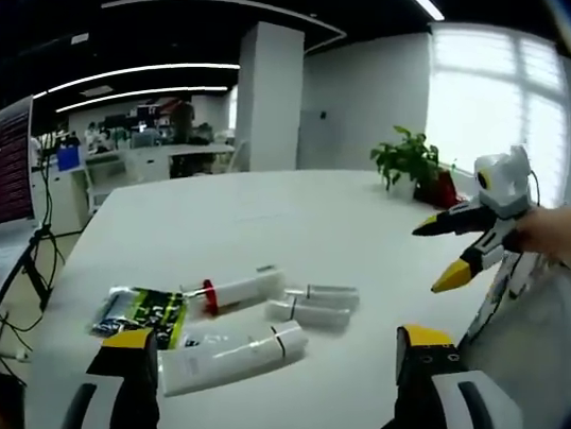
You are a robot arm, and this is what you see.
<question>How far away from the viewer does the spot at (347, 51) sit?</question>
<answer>2.77 m.</answer>
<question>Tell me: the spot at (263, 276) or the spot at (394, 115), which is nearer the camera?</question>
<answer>The spot at (263, 276).</answer>
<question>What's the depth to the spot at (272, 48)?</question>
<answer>2.47 m.</answer>
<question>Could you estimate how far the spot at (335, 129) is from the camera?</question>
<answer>3.32 m.</answer>
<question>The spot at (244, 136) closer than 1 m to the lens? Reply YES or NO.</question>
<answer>NO.</answer>
